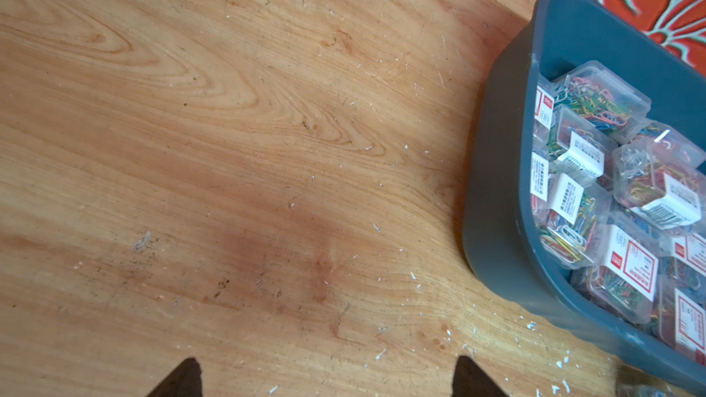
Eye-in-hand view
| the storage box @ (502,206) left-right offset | right: 10 cm |
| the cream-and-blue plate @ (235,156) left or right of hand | not visible |
